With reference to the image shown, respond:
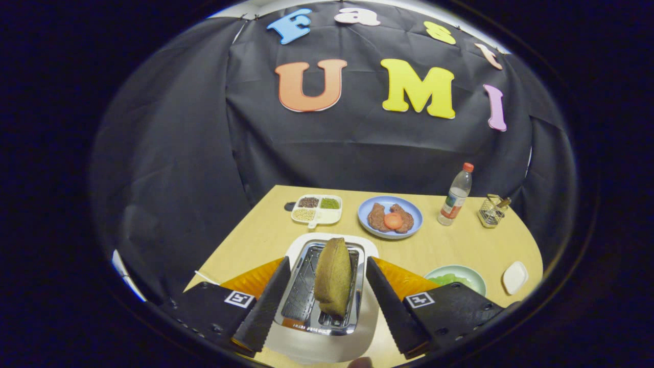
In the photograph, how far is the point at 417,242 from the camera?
386 millimetres

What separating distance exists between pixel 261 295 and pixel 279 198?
561mm

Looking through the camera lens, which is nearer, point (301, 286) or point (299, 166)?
point (301, 286)

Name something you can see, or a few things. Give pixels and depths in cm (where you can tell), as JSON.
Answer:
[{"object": "pale green dish", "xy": [457, 276]}, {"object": "wire holder", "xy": [491, 211]}, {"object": "blue plate", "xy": [390, 216], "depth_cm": 45.9}, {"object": "small white dish", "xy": [514, 276]}, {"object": "white toaster", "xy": [327, 332]}, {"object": "wooden table", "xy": [449, 245], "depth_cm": 35.1}]

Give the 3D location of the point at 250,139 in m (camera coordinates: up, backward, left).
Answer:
(0.260, -0.688, 0.391)

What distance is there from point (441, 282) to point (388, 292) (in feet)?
0.965

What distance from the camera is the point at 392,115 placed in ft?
1.946

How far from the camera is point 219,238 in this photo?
0.648 m

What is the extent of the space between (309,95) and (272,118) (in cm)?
20.3

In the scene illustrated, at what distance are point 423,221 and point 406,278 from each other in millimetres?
449

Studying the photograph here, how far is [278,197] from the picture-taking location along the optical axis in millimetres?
617

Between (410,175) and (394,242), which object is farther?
(410,175)

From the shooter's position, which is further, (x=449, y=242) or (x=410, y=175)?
(x=410, y=175)

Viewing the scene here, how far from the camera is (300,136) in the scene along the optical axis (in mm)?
673

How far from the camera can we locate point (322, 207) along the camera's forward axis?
1.746ft

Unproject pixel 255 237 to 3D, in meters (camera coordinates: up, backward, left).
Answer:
(-0.161, -0.407, 0.215)

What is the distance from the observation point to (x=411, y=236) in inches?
16.18

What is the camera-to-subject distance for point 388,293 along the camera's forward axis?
79 mm
